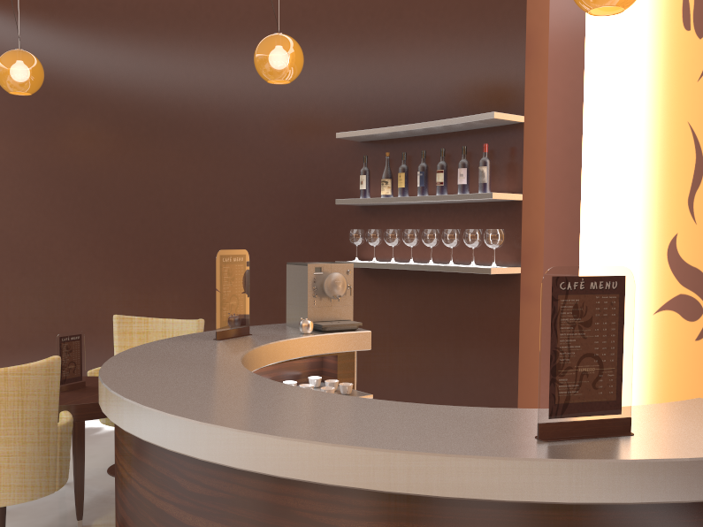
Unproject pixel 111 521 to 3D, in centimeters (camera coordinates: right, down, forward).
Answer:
(-132, 142, 428)

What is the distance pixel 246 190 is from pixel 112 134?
4.61ft

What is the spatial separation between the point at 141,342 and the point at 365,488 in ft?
13.3

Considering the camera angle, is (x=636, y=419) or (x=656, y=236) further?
(x=656, y=236)

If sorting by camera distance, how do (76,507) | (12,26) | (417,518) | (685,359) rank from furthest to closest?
1. (12,26)
2. (685,359)
3. (76,507)
4. (417,518)

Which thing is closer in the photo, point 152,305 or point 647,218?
point 647,218

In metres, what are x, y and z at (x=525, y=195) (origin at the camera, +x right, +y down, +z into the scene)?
(1.01, -0.39, 4.56)

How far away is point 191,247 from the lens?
20.9 ft

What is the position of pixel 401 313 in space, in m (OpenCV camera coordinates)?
(0.33, 0.34, 5.29)

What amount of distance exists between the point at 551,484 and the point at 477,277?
3169 mm

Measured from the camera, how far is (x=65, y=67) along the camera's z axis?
6.77m

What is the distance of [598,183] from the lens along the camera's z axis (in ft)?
16.7

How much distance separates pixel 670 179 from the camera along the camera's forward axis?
457 centimetres

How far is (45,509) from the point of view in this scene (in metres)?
4.45

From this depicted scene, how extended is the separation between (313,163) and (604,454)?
4.27 metres

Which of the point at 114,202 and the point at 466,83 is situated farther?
the point at 114,202

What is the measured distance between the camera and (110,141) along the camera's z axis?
6.64 meters

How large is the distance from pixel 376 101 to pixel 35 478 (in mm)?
3225

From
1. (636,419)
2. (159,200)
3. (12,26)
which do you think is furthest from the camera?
(12,26)

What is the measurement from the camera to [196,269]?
20.8 feet

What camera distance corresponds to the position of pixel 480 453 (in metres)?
1.74

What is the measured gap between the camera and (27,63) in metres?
5.07

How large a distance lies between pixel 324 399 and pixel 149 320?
11.6 ft
